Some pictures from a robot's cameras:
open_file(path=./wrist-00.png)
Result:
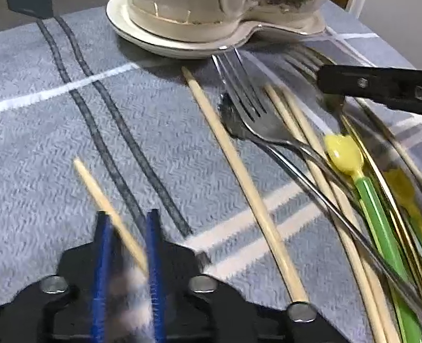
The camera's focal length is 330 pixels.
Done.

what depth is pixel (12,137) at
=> 0.140 metres.
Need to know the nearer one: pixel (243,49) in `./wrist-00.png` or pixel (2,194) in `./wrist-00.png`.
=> Pixel (2,194) in `./wrist-00.png`.
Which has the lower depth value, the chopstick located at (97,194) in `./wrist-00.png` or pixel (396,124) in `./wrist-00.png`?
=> The chopstick located at (97,194) in `./wrist-00.png`.
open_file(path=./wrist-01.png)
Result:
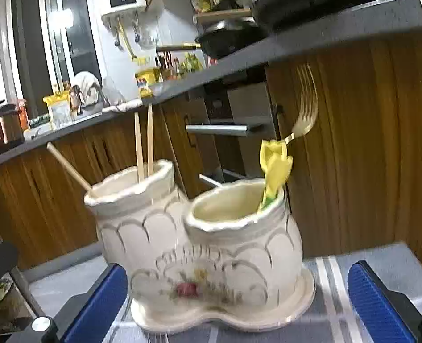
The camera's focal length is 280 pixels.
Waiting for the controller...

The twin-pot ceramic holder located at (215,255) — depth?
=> 0.188 metres.
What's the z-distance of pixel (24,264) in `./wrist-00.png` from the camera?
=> 0.107 metres.
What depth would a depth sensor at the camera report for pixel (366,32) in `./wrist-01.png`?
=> 0.291 metres.
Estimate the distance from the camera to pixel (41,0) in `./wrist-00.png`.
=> 0.659 metres.
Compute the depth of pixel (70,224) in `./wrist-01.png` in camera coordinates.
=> 1.438 metres.
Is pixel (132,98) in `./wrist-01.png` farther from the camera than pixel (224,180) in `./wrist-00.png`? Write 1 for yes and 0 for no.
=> 1
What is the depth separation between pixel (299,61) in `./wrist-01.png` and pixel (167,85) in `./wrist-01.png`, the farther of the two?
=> 1.179 metres.
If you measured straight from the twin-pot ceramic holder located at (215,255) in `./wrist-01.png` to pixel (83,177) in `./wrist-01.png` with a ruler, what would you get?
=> 1.440 metres.
